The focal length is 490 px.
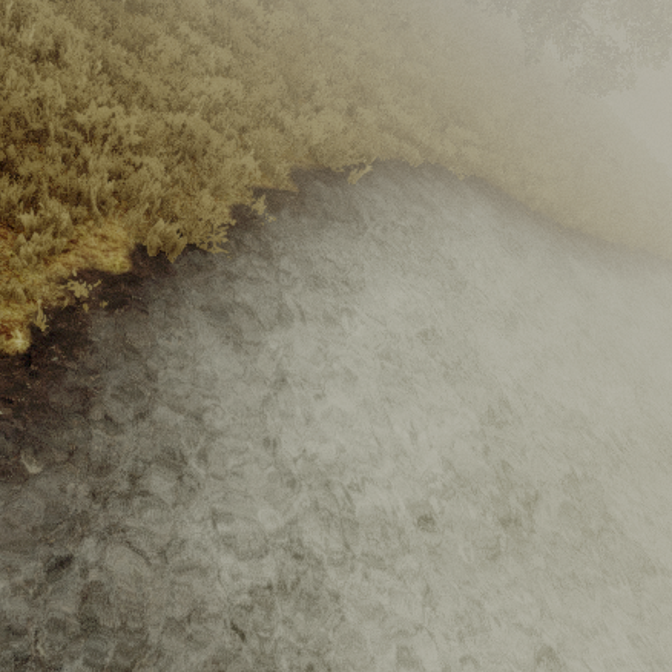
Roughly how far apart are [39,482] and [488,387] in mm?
6144

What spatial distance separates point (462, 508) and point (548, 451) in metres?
2.36

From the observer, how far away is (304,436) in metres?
5.19

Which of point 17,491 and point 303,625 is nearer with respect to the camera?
point 17,491

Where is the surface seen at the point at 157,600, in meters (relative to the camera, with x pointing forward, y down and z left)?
(3.54, 1.96, 1.33)

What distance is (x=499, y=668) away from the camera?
481 cm

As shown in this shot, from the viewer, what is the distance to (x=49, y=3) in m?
6.71

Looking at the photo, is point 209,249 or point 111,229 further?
point 209,249

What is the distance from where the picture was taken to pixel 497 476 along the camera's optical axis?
21.4 ft

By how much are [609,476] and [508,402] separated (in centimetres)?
208

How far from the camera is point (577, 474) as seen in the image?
295 inches

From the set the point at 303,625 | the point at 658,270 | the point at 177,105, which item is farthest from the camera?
the point at 658,270

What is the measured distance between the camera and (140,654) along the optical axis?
130 inches

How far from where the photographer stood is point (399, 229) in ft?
29.9

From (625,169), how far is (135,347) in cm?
2578

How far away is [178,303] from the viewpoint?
5282 mm

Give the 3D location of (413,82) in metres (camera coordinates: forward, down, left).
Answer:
(13.30, -6.74, -2.03)

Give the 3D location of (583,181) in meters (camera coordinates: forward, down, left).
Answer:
(16.65, -5.07, -8.14)

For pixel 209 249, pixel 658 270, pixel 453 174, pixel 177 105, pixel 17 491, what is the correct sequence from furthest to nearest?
pixel 658 270 → pixel 453 174 → pixel 177 105 → pixel 209 249 → pixel 17 491

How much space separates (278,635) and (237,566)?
62 cm

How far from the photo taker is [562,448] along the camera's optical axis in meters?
7.71

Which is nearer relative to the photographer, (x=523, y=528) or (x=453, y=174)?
(x=523, y=528)

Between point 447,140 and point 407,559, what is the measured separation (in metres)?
10.0
